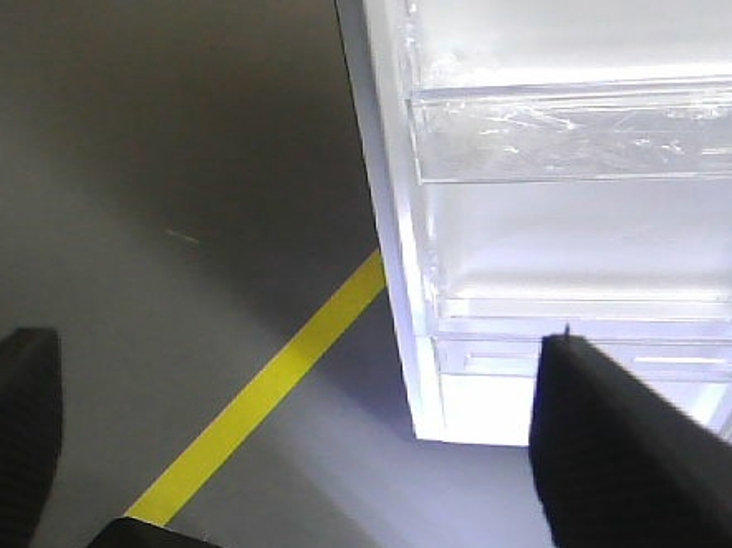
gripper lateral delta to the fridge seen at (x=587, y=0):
right 16.4 centimetres
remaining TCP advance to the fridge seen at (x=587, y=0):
36.7 centimetres
